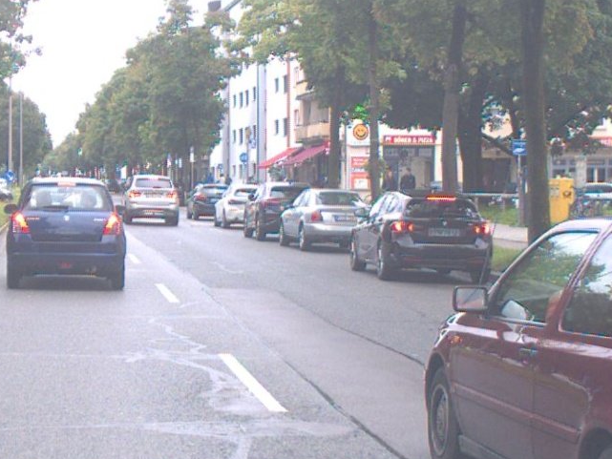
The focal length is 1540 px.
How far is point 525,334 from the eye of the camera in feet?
23.9

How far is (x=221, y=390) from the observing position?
37.2 feet

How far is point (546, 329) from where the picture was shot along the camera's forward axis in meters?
7.20

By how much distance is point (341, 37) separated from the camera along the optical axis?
140ft

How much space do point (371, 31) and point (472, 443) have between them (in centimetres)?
3460

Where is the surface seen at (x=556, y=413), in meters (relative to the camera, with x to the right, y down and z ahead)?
(1.03, 0.74, 6.71)

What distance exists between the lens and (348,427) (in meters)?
9.83

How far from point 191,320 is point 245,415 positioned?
6.59 metres

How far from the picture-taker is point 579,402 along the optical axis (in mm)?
6424

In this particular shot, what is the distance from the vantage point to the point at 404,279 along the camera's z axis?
83.0ft

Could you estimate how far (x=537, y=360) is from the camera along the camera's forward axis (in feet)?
22.8

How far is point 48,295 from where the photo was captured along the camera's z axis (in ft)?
64.1

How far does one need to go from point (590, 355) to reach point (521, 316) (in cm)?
84

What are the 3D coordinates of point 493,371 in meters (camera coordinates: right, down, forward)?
(0.88, 0.65, 7.64)

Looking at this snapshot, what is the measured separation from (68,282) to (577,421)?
15.1 metres

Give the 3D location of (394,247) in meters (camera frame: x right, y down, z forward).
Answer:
(1.41, 0.27, 25.42)

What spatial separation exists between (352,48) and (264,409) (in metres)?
34.3
